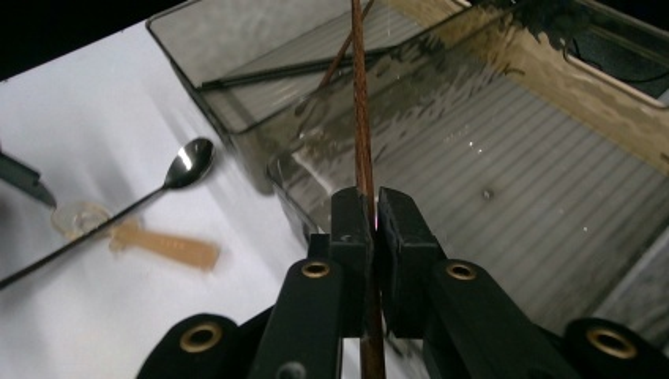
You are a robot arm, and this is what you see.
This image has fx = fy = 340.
nearer the camera, the surface at column 508, row 81 or the surface at column 628, row 18 = the surface at column 628, row 18
the surface at column 199, row 67 camera distance = 32.1 centimetres
the surface at column 398, row 243 vs the surface at column 194, row 351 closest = the surface at column 194, row 351
the surface at column 620, row 253 to the surface at column 628, row 18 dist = 15.9 centimetres
the surface at column 239, row 305 observed depth = 22.5 centimetres
estimated depth of the surface at column 620, row 253 = 22.0 centimetres
